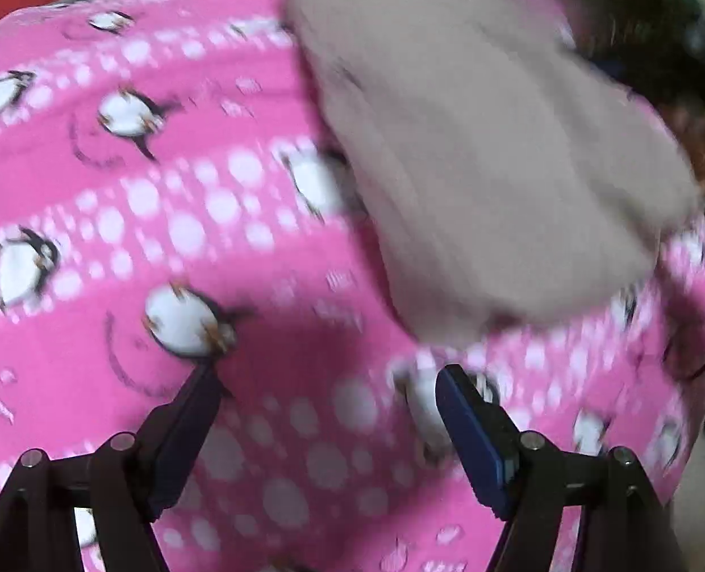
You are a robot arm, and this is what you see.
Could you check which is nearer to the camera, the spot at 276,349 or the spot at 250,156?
The spot at 276,349
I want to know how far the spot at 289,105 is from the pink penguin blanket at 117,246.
About 131 millimetres
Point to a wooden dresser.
This image doesn't seem to have a wooden dresser in it.
